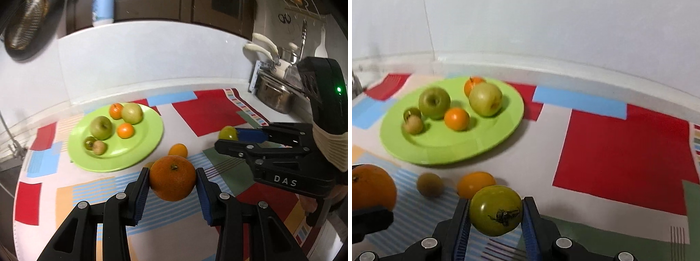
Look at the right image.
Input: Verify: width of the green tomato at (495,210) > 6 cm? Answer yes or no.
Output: no
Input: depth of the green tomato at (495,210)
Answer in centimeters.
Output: 10 cm
